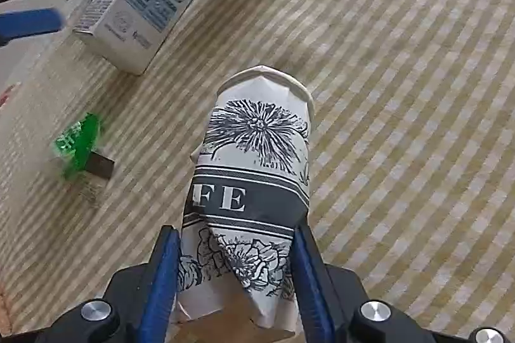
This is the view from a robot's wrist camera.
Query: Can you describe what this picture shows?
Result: A crumpled paper cup with a floral print sits between two gripper fingers over a checked cloth, with a carton and a small green item nearby.
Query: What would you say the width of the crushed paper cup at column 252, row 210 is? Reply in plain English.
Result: My estimate is 3.8 centimetres.
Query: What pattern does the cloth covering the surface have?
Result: The cloth has a beige and white checked pattern.
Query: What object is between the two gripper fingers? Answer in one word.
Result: Cup
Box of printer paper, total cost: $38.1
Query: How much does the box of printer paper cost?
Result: The box of printer paper costs $38.1.
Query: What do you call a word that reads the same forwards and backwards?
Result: It is called a palindrome.
